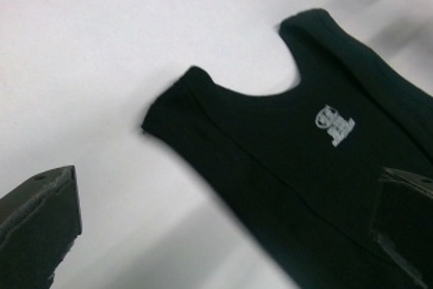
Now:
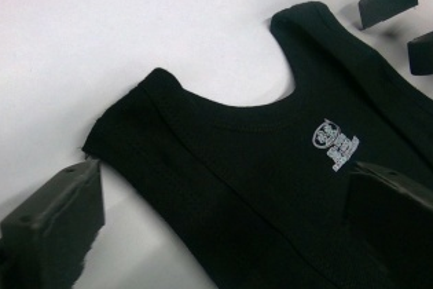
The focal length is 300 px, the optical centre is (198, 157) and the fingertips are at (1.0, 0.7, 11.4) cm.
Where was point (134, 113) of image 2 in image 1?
[177, 100]
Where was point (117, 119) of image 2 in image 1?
[165, 104]
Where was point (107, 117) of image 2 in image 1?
[158, 103]
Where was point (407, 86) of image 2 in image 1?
[398, 77]
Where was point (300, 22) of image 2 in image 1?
[305, 28]
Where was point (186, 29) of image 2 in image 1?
[211, 35]
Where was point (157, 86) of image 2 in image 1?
[194, 80]
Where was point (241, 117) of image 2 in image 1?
[258, 104]
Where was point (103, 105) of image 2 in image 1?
[153, 94]
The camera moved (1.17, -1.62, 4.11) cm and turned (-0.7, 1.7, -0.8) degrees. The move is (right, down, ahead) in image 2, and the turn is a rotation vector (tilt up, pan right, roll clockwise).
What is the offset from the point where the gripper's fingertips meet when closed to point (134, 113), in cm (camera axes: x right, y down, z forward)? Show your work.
Same point in image 1: (177, 100)
Lens distortion: small
With the camera's turn undone = (177, 100) rotated by (0.7, -1.7, 0.8) degrees = (169, 96)
Disparity in x = 169 - 134 = 35 px
Pixels from centre = 169 - 198 = -29 px
Depth = (focal length * move right - pixels from centre * move ahead) / disparity = (300 * 1.17 - (-29) * 4.11) / 35 = (351 - (-119.19)) / 35 = 470.19 / 35 = 13.4 cm
Right of the camera = (x - centre x) * depth / focal length = (134 - 198) * 13.4 / 300 = -2.9 cm
Down from the camera = (y - centre y) * depth / focal length = (113 - 157) * 13.4 / 300 = -2.0 cm
Offset = (right, down, depth) - fingertips = (-2.9, -2.0, 13.4) - (1.0, 0.7, 11.4) = (-3.9, -2.7, 2.0) cm
Is that point where the fingertips would close? no
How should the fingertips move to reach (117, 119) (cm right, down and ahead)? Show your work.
Same point in image 1: (165, 104)
Lens distortion: small
With the camera's turn undone = (165, 104) rotated by (0.7, -1.7, 0.8) degrees = (157, 99)
Disparity in x = 157 - 117 = 40 px
Pixels from centre = 157 - 198 = -41 px
Depth = (focal length * move right - pixels from centre * move ahead) / disparity = (300 * 1.17 - (-41) * 4.11) / 40 = (351 - (-168.51)) / 40 = 519.51 / 40 = 13.0 cm
Right of the camera = (x - centre x) * depth / focal length = (117 - 198) * 13.0 / 300 = -3.5 cm
Down from the camera = (y - centre y) * depth / focal length = (119 - 157) * 13.0 / 300 = -1.6 cm
Offset = (right, down, depth) - fingertips = (-3.5, -1.6, 13.0) - (1.0, 0.7, 11.4) = (-4.5, -2.3, 1.6) cm
Is that point where the fingertips would close? no
